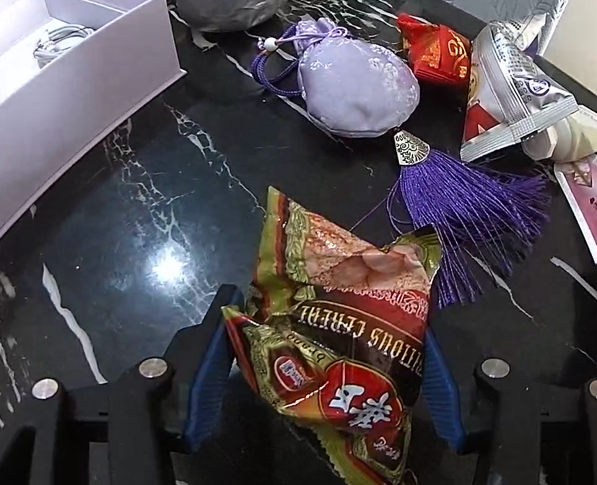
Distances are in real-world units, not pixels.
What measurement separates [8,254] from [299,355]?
159mm

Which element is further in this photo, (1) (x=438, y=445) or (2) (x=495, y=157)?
(2) (x=495, y=157)

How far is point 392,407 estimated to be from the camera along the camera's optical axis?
0.289 ft

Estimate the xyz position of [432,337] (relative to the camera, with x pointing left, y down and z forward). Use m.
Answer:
(-0.035, 0.026, 0.094)

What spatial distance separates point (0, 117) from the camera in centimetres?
12.6

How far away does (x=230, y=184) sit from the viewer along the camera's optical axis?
17.3 centimetres

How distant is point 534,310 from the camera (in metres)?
0.141

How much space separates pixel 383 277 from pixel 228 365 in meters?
0.051

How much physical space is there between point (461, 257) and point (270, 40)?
14.7 cm

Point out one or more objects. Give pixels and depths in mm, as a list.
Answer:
- crumpled cereal packet (340, 335): 96 mm
- black marble desk (104, 210): 165 mm

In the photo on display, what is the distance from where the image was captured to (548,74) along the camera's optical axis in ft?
0.751

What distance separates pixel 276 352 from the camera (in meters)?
0.097

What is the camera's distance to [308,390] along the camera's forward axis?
0.093 metres

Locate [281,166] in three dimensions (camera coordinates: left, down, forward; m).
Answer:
(0.008, -0.036, 0.178)

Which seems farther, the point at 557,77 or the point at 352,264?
the point at 557,77

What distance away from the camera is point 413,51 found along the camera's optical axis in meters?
0.194

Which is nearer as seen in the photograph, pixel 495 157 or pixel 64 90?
pixel 64 90

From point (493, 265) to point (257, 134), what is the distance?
13.1 centimetres
